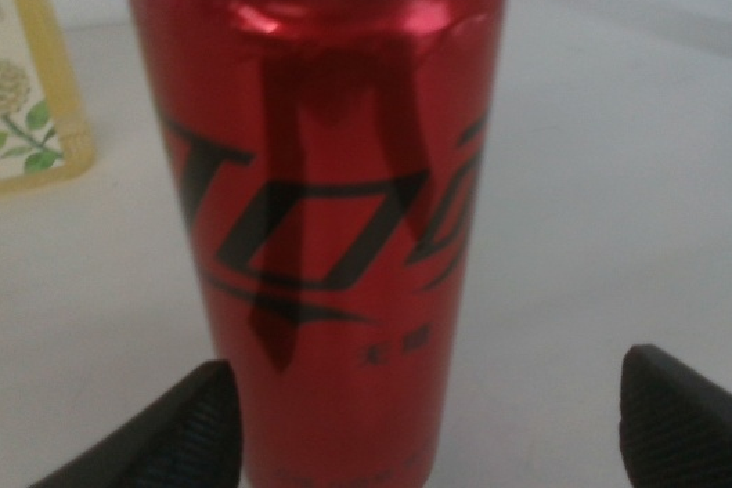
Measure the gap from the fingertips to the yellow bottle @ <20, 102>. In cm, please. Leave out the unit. 22.5
